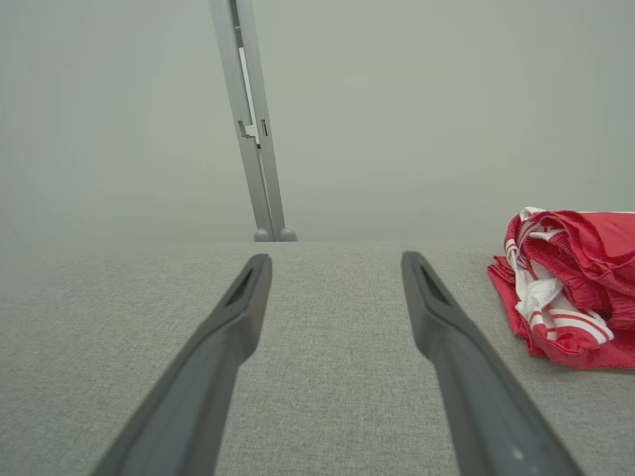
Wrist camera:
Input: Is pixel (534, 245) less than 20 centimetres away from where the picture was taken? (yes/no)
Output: no
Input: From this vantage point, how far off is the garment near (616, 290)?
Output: 22.4 centimetres
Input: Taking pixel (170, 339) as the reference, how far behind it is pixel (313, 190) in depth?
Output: 46.2 centimetres
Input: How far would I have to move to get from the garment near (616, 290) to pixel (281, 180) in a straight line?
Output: 64.0 centimetres
